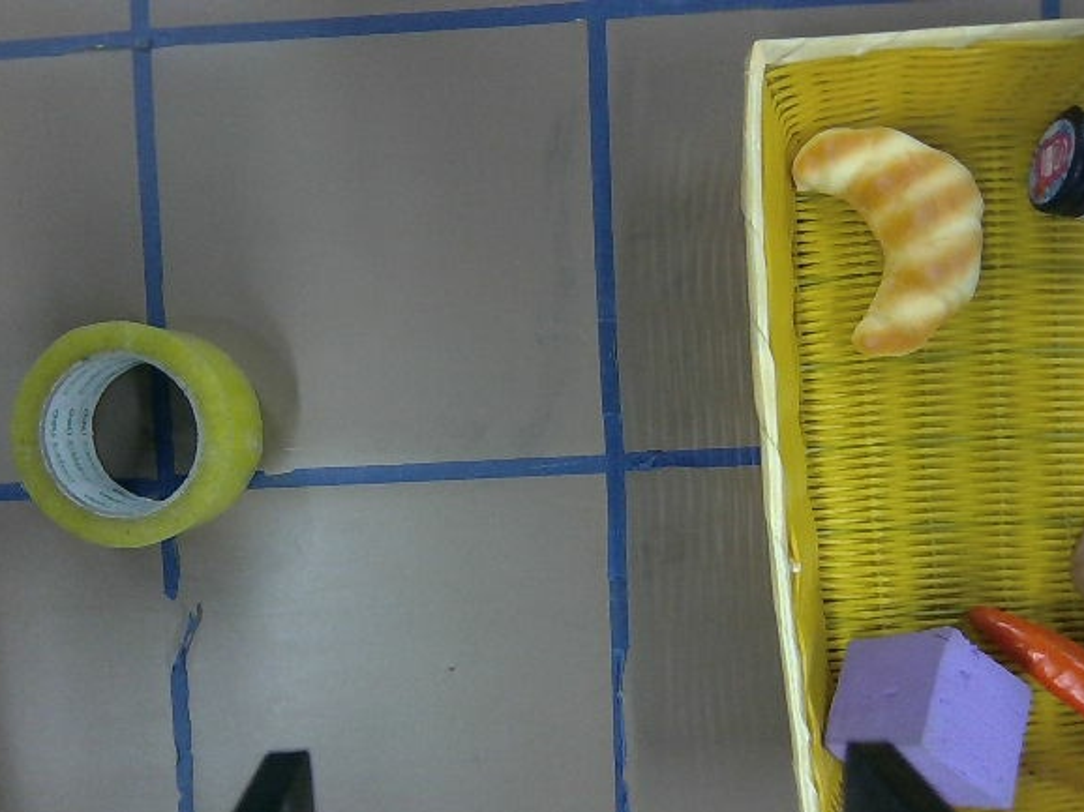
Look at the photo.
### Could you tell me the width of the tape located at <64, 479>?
It's about 11.9 cm across.

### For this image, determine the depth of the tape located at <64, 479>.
Approximately 43.2 cm.

